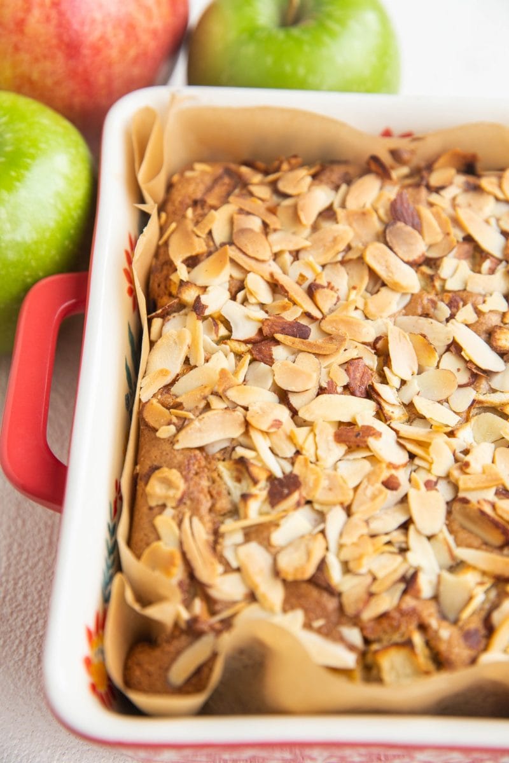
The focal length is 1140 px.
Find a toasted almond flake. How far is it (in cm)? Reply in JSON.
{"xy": [336, 408], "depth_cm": 31.0}
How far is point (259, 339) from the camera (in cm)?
32.6
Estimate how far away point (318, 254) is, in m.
0.342
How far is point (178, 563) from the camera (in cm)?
28.7
